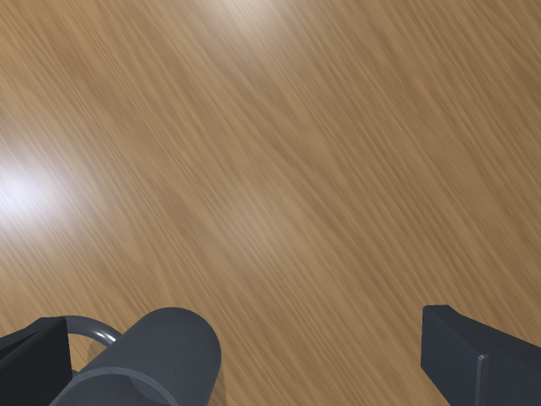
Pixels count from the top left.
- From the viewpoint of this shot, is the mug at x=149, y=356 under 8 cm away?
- No.
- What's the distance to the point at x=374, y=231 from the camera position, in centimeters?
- It's roughly 20.5 cm from the lens.
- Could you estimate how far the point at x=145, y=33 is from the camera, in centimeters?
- It's roughly 20.8 cm from the lens.
